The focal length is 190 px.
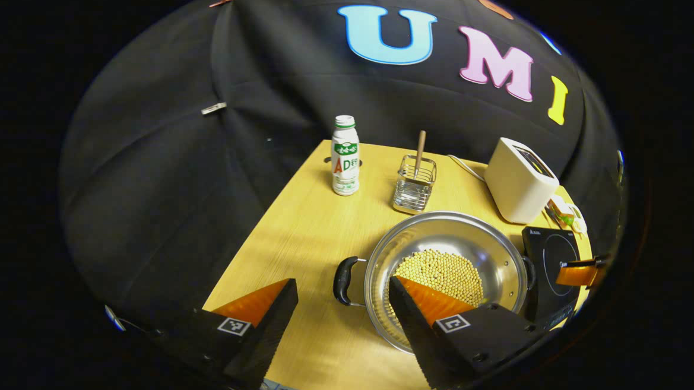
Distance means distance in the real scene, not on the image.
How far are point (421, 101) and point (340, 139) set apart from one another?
0.436 metres

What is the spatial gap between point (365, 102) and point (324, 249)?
56.8 centimetres

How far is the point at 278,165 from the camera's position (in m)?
0.784

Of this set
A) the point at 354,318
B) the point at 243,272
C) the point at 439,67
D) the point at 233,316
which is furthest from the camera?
the point at 439,67

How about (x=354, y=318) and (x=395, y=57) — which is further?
(x=395, y=57)

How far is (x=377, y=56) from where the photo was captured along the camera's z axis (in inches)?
18.49

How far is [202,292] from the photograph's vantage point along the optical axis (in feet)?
1.692

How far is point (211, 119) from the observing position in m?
0.523

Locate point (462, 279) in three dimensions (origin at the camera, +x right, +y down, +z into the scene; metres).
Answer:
(0.203, 0.166, 0.259)

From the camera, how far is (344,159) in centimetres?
37.7

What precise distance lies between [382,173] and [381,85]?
362 millimetres

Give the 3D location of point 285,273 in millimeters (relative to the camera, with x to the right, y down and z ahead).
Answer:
(-101, 146, 280)

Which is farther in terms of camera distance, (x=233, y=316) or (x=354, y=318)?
(x=354, y=318)

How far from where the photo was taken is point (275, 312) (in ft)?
0.284

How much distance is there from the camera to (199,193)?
1.785ft

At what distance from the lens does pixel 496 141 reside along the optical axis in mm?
602

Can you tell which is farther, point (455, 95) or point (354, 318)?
point (455, 95)

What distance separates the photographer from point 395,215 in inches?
15.66

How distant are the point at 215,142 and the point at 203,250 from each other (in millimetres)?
477

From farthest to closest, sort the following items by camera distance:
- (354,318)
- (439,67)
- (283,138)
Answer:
(283,138) > (439,67) > (354,318)

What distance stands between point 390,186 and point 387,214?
0.346 ft

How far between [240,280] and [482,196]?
0.619 metres

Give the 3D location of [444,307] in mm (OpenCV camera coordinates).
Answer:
(60, 77, 86)
